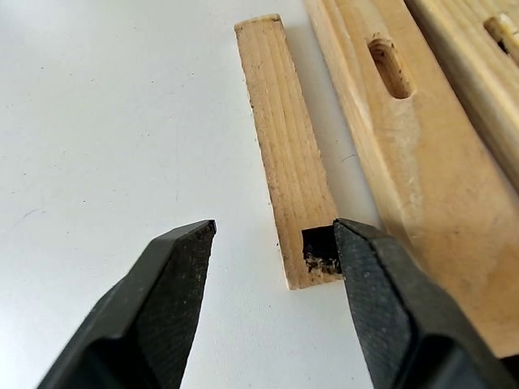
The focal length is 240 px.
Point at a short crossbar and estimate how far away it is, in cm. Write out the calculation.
Location: (284, 153)
Edge pixels: (262, 156), (317, 145)
Size in the image = sqrt((317 - 262)**2 + (156 - 145)**2) = 56 px
Real size ~ 2.7 cm
Distance from the camera = focal length * real size / size in the image = 240 * 2.7 / 56 = 11.6 cm
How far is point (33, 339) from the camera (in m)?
0.110
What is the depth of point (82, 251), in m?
0.122
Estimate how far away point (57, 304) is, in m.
0.115
